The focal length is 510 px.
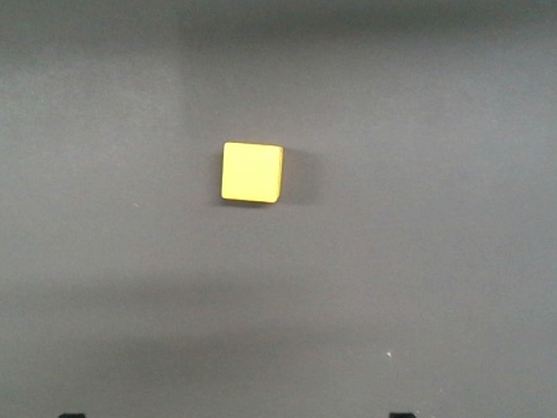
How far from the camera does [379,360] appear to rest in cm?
52.4

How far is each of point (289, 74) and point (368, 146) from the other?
102 mm

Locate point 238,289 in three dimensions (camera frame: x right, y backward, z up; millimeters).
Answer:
(-41, -524, -83)

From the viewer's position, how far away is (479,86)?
490mm

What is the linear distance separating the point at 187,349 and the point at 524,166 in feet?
1.26

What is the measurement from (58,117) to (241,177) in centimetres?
20.6

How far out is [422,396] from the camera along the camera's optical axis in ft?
1.73

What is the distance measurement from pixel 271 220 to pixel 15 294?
0.958ft

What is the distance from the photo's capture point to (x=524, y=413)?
0.52 metres

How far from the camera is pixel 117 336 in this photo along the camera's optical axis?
53.8 cm

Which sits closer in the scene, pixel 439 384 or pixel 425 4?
pixel 425 4

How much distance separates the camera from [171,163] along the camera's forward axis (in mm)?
514

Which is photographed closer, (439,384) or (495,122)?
(495,122)

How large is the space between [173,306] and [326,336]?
162 millimetres

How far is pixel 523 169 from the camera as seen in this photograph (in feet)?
1.62

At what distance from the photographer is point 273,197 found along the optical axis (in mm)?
463

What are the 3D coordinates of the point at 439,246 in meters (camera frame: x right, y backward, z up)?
(0.159, -0.507, -0.038)

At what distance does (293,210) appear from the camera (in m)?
0.51

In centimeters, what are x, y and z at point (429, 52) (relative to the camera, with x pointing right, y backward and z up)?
(13.9, -48.9, 14.4)

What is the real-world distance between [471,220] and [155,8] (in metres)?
0.36
